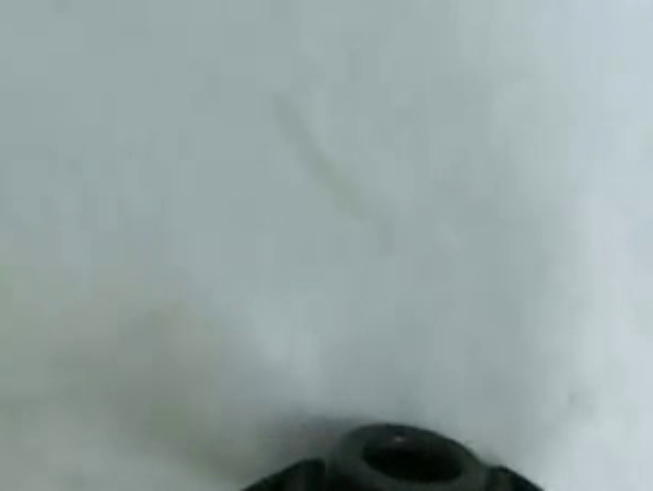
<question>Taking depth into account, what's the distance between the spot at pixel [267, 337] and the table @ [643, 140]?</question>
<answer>approx. 55 millimetres</answer>
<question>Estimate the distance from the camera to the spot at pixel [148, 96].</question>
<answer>approx. 125 millimetres</answer>
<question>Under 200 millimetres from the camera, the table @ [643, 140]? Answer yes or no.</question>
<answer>yes</answer>
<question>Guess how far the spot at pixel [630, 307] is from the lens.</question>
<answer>approx. 130 millimetres</answer>
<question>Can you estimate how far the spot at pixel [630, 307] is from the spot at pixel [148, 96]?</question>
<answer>approx. 69 millimetres</answer>
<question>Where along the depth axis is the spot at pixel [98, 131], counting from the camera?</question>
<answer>approx. 126 millimetres</answer>
